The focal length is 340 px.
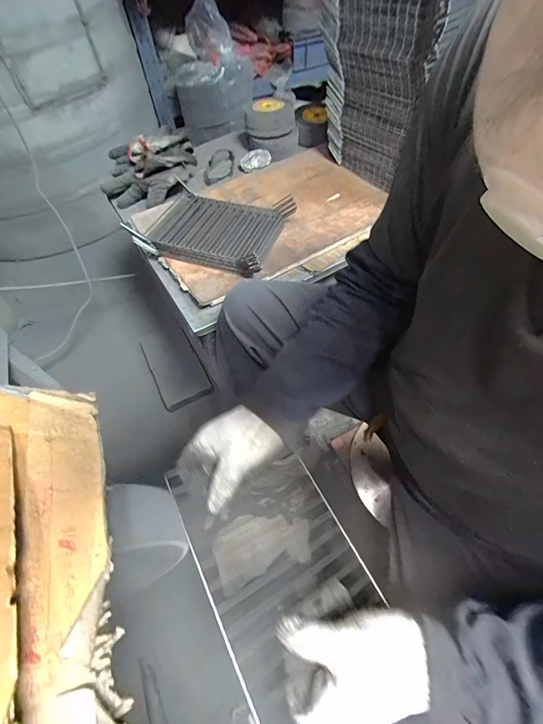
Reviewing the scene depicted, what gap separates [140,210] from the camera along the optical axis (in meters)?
0.845

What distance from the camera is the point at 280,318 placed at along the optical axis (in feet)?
1.795

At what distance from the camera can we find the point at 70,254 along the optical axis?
1506 millimetres

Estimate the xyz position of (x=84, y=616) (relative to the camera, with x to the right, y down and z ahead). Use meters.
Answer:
(-0.097, 0.133, 0.175)

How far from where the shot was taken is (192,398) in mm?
1073

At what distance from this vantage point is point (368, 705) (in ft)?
0.930

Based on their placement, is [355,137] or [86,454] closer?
[86,454]

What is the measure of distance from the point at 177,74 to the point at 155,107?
258mm

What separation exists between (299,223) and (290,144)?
1.176 feet

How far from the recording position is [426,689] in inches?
10.71

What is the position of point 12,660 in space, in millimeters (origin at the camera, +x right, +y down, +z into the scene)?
(-109, 125, 141)

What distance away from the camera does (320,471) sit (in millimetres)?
929

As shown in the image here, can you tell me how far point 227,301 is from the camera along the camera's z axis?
552mm

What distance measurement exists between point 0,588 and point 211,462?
0.794 ft

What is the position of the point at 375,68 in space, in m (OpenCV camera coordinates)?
(0.226, -0.638, 0.729)

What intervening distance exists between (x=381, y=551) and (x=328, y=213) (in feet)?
2.685

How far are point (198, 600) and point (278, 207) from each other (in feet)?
3.075

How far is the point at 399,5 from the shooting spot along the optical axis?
632 mm

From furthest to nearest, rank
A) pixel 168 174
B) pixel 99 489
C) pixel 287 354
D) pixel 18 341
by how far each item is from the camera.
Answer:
pixel 18 341 > pixel 168 174 > pixel 287 354 > pixel 99 489

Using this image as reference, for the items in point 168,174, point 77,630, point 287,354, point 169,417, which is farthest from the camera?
point 169,417

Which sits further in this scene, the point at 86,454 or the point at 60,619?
the point at 86,454

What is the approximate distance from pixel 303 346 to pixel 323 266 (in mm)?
366

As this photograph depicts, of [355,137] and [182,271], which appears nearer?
[182,271]
